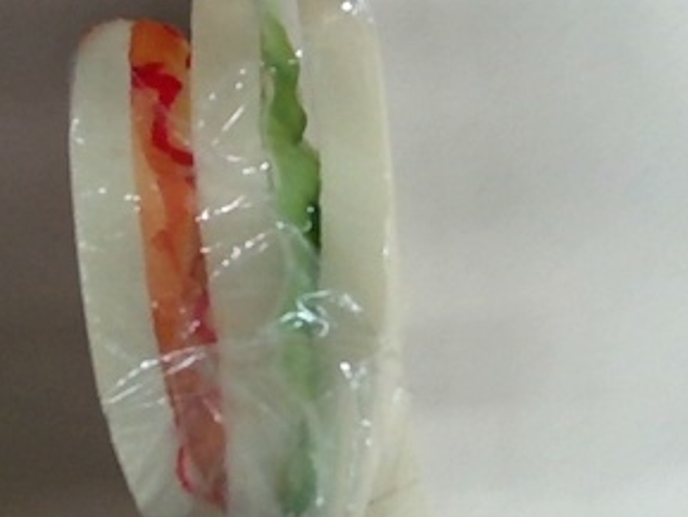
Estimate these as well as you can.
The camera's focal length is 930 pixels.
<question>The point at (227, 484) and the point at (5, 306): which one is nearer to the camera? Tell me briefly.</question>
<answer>The point at (227, 484), it seems.</answer>
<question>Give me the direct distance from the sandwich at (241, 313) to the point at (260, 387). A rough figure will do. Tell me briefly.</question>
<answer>Around 1 cm, point to point.</answer>
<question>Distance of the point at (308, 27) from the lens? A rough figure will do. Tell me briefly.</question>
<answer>Approximately 17 cm.</answer>
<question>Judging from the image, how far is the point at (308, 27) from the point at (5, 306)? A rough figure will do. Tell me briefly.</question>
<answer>roughly 15 cm</answer>
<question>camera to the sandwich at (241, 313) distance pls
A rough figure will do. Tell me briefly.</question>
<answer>The depth is 14 cm.</answer>
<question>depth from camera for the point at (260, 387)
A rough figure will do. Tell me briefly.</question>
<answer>14 cm or so.</answer>
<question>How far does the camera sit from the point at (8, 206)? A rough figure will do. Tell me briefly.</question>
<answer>Estimated at 26 cm.</answer>
